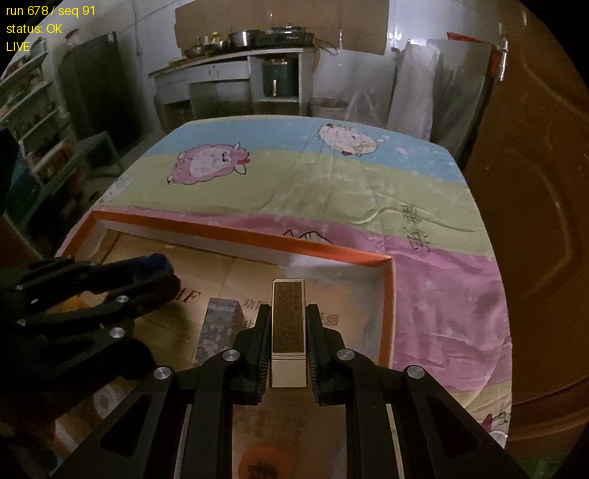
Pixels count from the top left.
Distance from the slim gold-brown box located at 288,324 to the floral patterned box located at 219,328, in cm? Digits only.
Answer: 4.3
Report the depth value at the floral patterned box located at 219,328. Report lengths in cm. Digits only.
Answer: 11.9
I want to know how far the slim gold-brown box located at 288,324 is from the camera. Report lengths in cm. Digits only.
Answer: 10.4
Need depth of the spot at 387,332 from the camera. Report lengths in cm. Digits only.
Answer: 10.9
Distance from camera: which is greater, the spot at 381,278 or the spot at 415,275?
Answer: spot at 415,275
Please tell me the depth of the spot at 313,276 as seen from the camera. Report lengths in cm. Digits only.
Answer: 15.7
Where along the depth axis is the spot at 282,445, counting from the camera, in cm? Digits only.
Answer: 9.4
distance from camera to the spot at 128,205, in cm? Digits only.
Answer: 23.0
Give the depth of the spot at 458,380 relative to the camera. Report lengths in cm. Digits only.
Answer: 10.8
